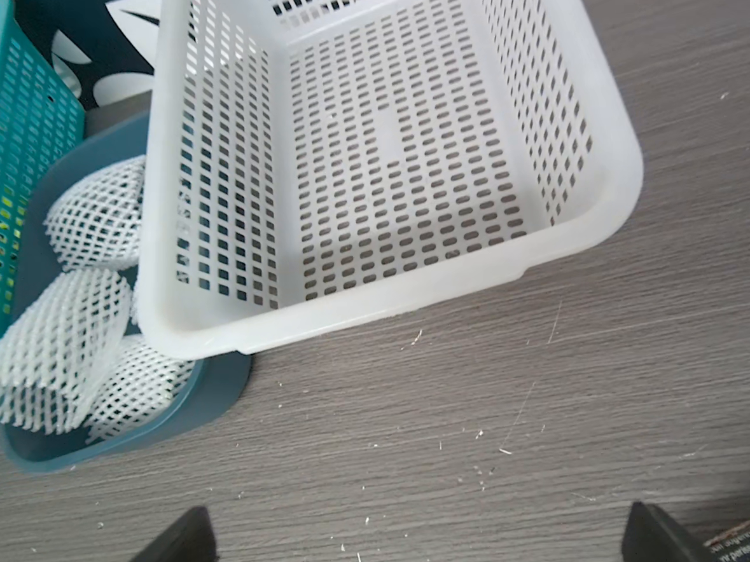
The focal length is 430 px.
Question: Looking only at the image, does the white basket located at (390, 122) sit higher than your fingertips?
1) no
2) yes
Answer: 2) yes

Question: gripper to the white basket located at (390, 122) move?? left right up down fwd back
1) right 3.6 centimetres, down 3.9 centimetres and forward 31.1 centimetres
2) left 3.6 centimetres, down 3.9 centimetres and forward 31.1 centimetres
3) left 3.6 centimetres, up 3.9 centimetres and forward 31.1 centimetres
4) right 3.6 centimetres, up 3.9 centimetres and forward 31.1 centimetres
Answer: 3) left 3.6 centimetres, up 3.9 centimetres and forward 31.1 centimetres

